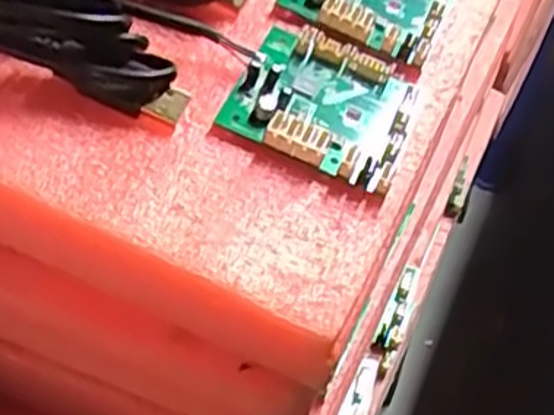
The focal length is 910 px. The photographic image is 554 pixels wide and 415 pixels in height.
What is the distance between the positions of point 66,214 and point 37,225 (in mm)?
13

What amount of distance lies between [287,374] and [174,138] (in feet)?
0.269

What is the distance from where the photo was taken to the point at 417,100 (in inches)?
12.46

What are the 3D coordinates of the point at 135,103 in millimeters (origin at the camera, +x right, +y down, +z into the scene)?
(-44, -32, 285)

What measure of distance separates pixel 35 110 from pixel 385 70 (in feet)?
0.395

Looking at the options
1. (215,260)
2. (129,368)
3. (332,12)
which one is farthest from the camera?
(332,12)

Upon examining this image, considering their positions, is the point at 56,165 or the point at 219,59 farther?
the point at 219,59

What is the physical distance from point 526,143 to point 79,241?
125.1 centimetres

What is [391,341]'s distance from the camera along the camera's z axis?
1.455ft

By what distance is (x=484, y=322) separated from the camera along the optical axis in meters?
1.322

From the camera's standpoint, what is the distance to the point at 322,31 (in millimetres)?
325

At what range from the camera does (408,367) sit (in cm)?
117.1

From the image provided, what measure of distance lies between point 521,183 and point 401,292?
1028mm

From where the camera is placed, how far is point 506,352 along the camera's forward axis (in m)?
1.266

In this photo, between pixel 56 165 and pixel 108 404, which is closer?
pixel 56 165

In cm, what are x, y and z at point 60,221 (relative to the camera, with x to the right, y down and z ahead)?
(-6.2, 0.4, 25.9)

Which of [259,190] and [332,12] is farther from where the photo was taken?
[332,12]

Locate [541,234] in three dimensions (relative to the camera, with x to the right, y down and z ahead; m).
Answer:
(0.404, 0.042, 1.399)

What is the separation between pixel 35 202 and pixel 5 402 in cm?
10.0

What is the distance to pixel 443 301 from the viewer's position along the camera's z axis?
4.468 feet

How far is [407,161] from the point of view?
29.8cm

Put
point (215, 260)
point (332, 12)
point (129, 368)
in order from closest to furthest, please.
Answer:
point (215, 260) < point (129, 368) < point (332, 12)

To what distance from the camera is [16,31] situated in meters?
0.283
